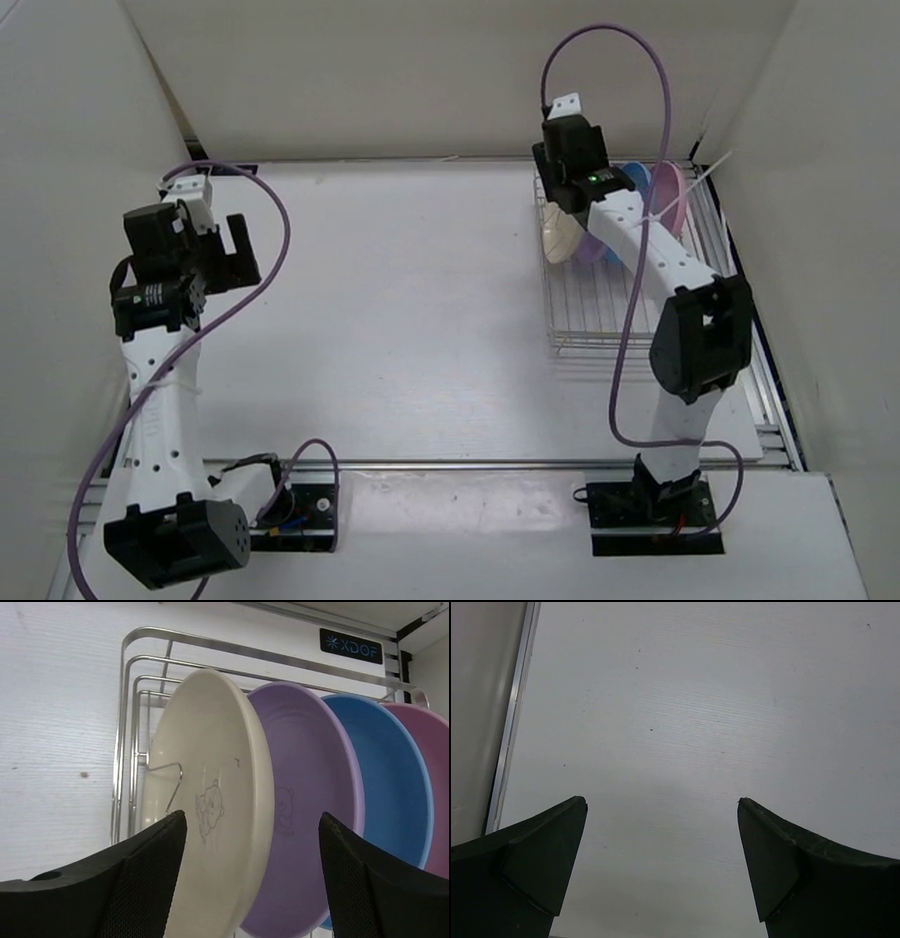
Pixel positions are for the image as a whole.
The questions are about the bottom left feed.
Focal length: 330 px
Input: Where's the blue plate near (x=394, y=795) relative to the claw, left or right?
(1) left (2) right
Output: 2
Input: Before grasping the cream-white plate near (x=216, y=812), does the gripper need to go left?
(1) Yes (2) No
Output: 1
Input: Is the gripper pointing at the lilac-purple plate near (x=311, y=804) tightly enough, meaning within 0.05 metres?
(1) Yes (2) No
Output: 2
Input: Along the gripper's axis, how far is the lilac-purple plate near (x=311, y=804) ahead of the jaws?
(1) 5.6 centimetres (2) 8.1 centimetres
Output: 1
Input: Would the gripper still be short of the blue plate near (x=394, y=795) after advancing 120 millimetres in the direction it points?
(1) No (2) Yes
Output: 1
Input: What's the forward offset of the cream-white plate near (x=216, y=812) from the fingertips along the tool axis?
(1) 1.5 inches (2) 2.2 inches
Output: 1
